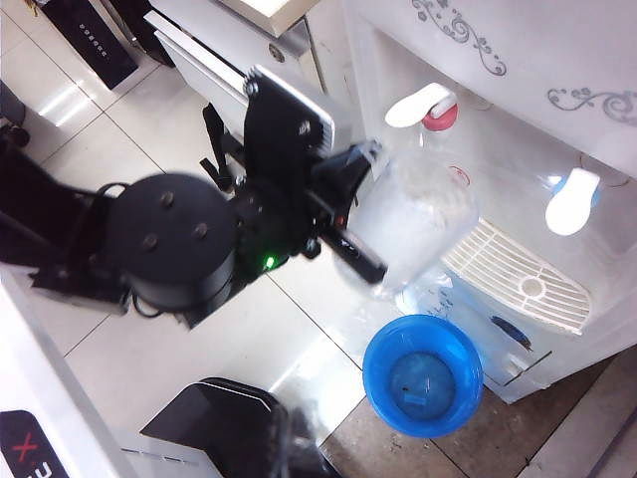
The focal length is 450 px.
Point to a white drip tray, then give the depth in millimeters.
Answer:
(518, 274), 446 millimeters

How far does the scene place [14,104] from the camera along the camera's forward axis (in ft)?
5.465

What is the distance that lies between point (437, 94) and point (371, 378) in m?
0.657

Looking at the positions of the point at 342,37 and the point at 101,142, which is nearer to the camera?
the point at 342,37

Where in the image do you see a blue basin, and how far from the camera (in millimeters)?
(423,373), 911 millimeters

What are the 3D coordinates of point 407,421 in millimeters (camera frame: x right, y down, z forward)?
(148, 327, 807)

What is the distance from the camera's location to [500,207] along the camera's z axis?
430mm

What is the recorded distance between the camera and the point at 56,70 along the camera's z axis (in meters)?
1.787

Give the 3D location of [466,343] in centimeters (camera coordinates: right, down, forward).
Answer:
(24.1, 17.9, 76.9)

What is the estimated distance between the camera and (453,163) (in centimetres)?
43.1

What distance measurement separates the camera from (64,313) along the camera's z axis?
127.0 centimetres

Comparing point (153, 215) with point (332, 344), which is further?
point (332, 344)

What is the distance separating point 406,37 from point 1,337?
345 millimetres

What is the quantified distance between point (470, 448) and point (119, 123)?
1472 millimetres

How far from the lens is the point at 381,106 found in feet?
1.243

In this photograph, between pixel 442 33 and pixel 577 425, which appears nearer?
pixel 442 33

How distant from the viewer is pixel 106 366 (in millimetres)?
1173

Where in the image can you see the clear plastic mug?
[413,213]

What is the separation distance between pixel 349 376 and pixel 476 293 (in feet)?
2.063

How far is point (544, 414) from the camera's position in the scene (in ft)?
3.005
